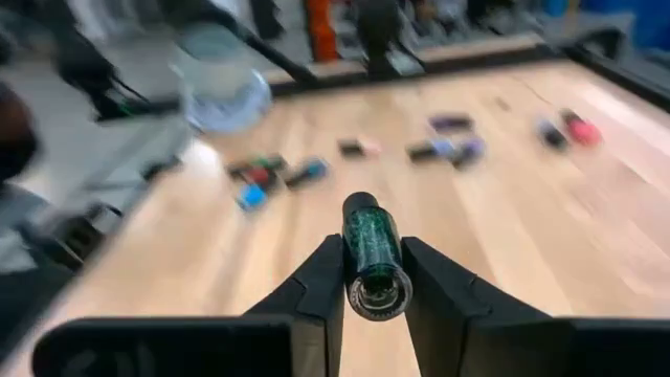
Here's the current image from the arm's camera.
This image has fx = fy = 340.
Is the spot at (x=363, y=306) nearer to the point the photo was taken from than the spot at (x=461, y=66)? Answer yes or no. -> yes
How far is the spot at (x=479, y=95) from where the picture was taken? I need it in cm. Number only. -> 57
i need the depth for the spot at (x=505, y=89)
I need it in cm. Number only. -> 58
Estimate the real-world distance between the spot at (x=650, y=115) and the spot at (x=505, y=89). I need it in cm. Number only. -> 20
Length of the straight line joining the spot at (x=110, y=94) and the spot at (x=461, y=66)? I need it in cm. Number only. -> 73
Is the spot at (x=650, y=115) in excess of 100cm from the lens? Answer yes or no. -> no
